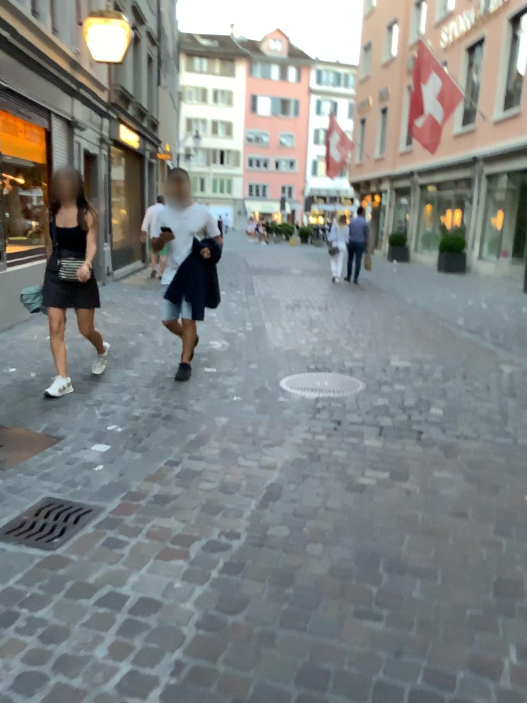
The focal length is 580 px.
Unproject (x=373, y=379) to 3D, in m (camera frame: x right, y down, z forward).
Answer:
(0.96, 0.30, 4.99)

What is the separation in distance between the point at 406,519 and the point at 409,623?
2.33 feet

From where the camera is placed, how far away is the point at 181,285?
4.61m

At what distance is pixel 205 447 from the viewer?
11.1 ft

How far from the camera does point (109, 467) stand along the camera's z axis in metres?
3.07

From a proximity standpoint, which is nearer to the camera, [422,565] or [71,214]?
[422,565]

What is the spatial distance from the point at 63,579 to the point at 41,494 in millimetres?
759

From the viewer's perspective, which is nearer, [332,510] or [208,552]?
[208,552]

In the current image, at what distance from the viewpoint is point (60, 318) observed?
429 cm

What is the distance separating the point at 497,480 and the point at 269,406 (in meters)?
1.67

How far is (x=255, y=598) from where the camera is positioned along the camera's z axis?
6.57 feet

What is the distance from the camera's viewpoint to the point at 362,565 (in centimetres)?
221

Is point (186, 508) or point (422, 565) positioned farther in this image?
point (186, 508)

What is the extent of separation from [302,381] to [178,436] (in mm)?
1571

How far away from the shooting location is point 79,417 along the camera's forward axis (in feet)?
12.4

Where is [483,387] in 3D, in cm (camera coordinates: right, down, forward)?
(182, 36, 478)

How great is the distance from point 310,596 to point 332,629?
171mm

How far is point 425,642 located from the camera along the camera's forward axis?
1.82 m

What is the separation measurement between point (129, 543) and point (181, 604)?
456 millimetres

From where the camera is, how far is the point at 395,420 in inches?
157

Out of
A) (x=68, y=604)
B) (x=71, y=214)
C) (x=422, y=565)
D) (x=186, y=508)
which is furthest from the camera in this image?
(x=71, y=214)

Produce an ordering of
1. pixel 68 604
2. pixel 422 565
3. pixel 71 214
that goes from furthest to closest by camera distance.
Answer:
pixel 71 214 > pixel 422 565 > pixel 68 604

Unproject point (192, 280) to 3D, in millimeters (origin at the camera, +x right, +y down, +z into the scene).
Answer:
(-553, -501, 4551)
